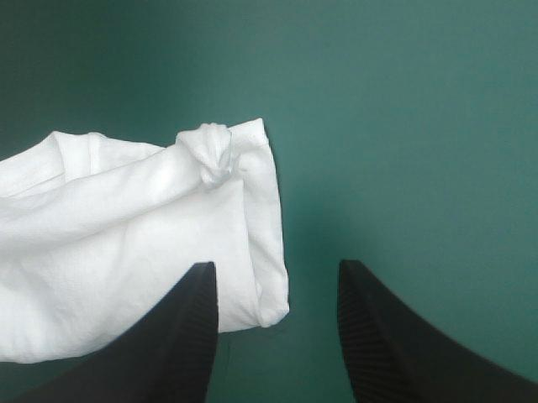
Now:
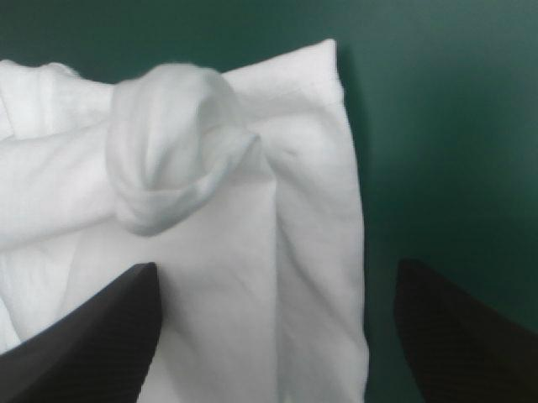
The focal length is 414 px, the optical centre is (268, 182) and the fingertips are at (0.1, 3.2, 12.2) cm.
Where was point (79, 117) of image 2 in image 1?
[114, 161]
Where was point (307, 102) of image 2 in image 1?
[251, 145]
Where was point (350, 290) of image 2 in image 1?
[275, 241]
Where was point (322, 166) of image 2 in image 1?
[259, 175]
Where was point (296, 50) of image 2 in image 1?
[244, 122]
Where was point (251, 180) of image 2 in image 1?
[232, 179]
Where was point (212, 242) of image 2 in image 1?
[216, 210]
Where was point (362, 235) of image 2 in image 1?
[280, 212]
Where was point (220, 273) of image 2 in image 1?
[222, 225]
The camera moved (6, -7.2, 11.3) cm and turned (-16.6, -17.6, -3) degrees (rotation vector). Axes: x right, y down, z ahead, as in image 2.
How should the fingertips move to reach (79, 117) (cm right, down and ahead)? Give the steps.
Same point in image 1: (114, 161)
Lens distortion: small
With the camera's turn undone = (114, 161) rotated by (16.6, 17.6, 3) degrees = (248, 35)
Shift in x = 248 - 79 = 169 px
Pixels from centre = 248 - 268 = -20 px
Depth = (focal length * move right - pixels from centre * move ahead) / shift = (414 * 6 - (-20) * 11.3) / 169 = (2484 - (-226)) / 169 = 2710 / 169 = 16.0 cm
Right of the camera = (x - centre x) * depth / focal length = (79 - 268) * 16.0 / 414 = -7.3 cm
Down from the camera = (y - centre y) * depth / focal length = (117 - 182) * 16.0 / 414 = -2.5 cm
Offset = (right, down, depth) - fingertips = (-7.3, -2.5, 16.0) - (0.1, 3.2, 12.2) = (-7.4, -5.7, 3.8) cm
Is that point where the fingertips would close? no
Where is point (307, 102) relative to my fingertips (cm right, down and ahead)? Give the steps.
Same point in image 1: (251, 145)
Lens distortion: small
With the camera's turn undone = (251, 145) rotated by (16.6, 17.6, 3) degrees = (391, 15)
Shift in y = 15 - 102 = -87 px
Pixels from centre = 15 - 182 = -167 px
Depth = (focal length * move down - pixels from centre * move ahead) / shift = (414 * (-7.2) - (-167) * 11.3) / (-87) = (-2980.8 - (-1887.1)) / (-87) = -1093.7 / (-87) = 12.6 cm
Right of the camera = (x - centre x) * depth / focal length = (307 - 268) * 12.6 / 414 = 1.2 cm
Down from the camera = (y - centre y) * depth / focal length = (102 - 182) * 12.6 / 414 = -2.4 cm
Offset = (right, down, depth) - fingertips = (1.2, -2.4, 12.6) - (0.1, 3.2, 12.2) = (1.1, -5.6, 0.4) cm
Is that point where the fingertips would close? no
